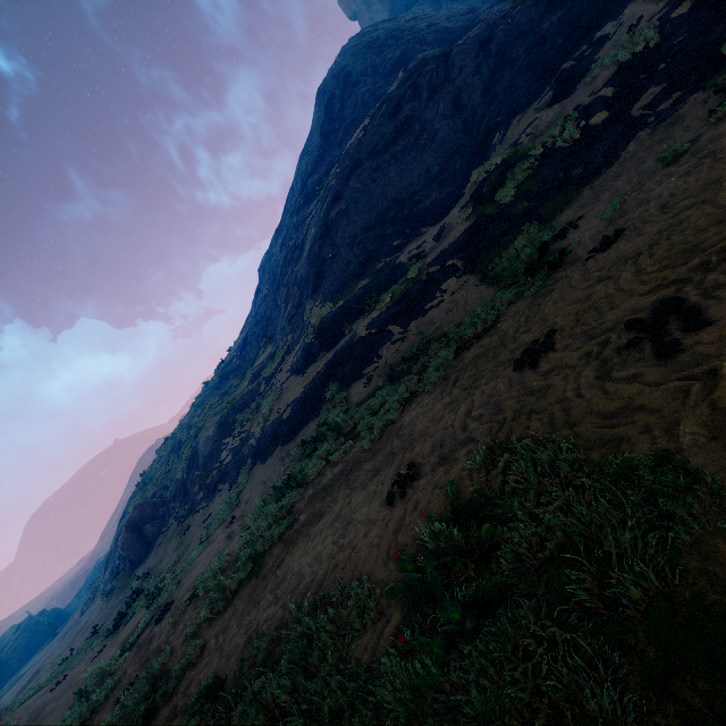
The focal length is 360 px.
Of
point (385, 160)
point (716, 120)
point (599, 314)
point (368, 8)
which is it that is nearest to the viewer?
point (599, 314)

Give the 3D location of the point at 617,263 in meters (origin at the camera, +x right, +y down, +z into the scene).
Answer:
(3.76, -1.47, 5.36)

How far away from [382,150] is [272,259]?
2140 cm

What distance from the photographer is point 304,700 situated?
10.2ft

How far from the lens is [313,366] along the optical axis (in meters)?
16.5

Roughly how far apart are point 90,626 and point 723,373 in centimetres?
3129

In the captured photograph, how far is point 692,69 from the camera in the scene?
341 inches

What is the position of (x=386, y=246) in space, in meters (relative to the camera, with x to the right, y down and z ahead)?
(1.13, -5.65, 17.62)

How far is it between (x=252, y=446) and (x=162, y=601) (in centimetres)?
733

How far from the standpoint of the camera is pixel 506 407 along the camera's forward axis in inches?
180

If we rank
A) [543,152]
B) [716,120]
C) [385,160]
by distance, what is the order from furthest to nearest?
[385,160]
[543,152]
[716,120]

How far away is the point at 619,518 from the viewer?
2342mm

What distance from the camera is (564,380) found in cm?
407

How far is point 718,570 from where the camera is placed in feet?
5.84

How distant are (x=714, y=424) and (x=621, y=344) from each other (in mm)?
1557

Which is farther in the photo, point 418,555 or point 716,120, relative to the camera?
point 716,120

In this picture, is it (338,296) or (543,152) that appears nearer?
(543,152)

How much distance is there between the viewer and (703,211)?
4570 millimetres

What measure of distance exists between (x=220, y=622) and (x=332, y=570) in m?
3.20

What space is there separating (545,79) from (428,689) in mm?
19088

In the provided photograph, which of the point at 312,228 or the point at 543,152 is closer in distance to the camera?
the point at 543,152

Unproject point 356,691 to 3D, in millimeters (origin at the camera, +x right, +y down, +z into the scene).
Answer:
(-47, 2458, 2717)

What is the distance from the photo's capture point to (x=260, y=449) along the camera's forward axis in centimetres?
1686
